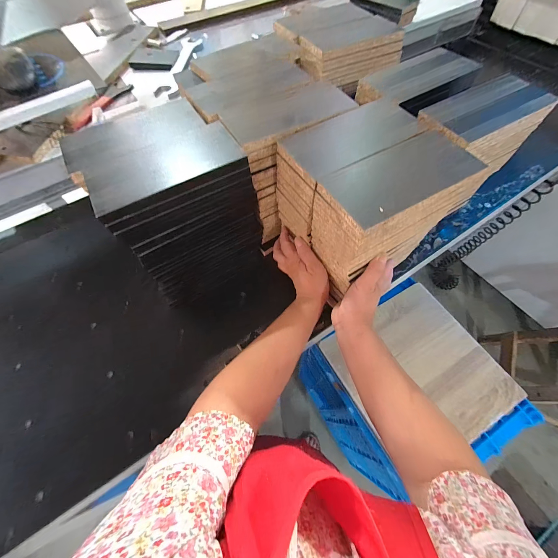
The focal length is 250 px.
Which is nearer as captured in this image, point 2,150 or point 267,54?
point 267,54

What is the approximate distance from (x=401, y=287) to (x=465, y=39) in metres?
1.06

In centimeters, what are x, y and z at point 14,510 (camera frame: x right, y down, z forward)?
(-36.0, 31.4, 34.0)

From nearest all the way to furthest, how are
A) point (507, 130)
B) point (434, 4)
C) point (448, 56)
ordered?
1. point (507, 130)
2. point (448, 56)
3. point (434, 4)

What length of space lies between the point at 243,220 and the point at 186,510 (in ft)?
1.18

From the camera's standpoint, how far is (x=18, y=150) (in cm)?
53.2

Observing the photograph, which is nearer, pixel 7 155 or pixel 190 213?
pixel 190 213

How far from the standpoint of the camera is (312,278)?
39.5 centimetres

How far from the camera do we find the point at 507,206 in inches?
43.81

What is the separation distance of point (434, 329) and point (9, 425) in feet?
2.98

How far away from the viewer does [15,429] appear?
386 millimetres

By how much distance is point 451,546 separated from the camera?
195mm

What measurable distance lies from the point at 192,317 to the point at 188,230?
0.577 ft

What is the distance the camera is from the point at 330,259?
0.38 metres

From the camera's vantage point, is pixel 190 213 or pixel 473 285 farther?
pixel 473 285

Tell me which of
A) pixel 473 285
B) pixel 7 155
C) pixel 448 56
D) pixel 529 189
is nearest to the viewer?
pixel 448 56

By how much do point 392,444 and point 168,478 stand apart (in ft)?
0.86

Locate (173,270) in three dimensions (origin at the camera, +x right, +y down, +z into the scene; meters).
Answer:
(-0.175, -0.014, 0.418)

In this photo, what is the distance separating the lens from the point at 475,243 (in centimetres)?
131.0

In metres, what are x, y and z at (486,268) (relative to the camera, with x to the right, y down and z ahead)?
(1.202, -0.062, 1.449)

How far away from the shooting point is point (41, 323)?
1.513ft

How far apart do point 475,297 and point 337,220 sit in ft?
5.55

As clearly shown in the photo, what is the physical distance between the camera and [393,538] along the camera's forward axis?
8.18 inches
